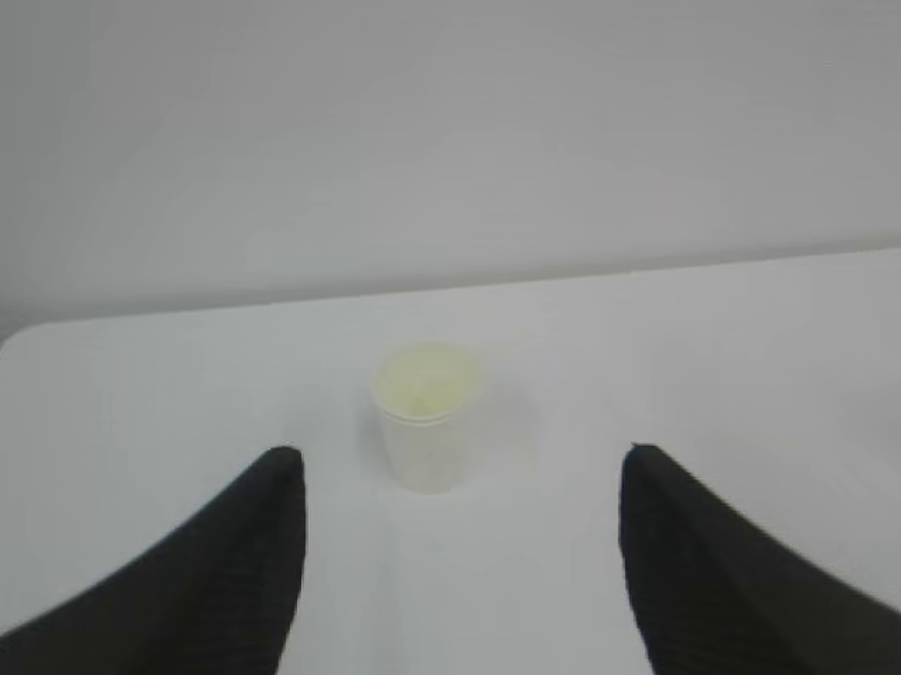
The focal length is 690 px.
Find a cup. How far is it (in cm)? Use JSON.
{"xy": [427, 383], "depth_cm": 44.9}
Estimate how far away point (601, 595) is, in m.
0.401
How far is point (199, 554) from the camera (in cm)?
8.4
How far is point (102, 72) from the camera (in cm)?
50.6
